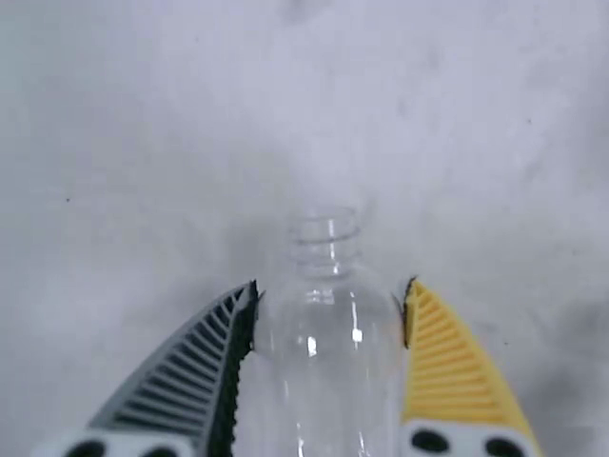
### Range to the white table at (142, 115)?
0.133 metres.

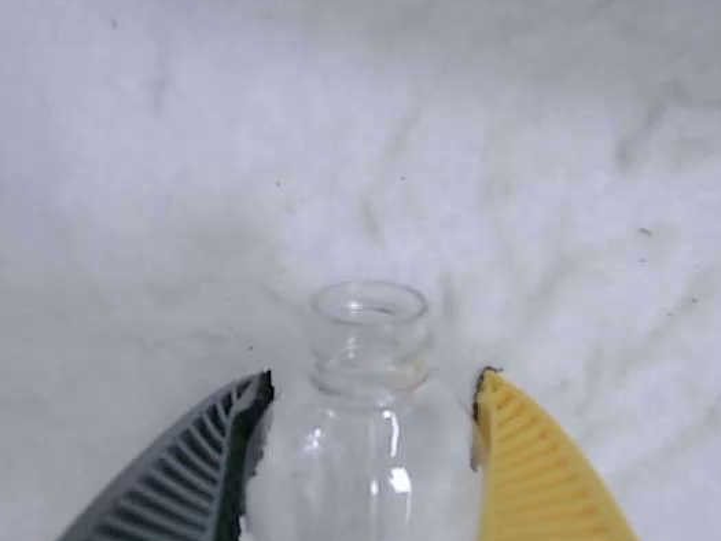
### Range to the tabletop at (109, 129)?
0.132 metres.

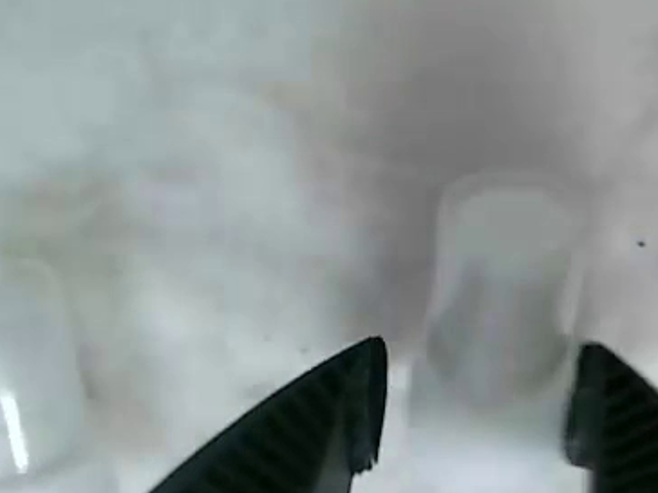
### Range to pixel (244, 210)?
0.143 metres.

